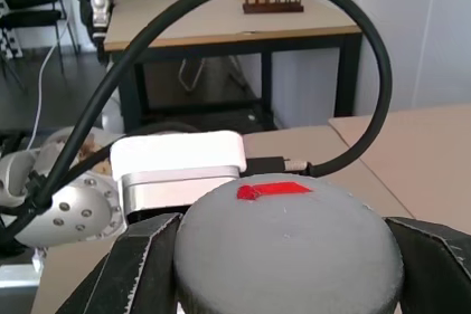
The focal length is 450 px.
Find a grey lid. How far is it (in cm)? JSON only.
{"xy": [291, 276], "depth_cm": 8.4}
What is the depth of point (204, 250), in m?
0.091
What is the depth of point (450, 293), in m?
0.073
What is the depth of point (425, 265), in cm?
8.2
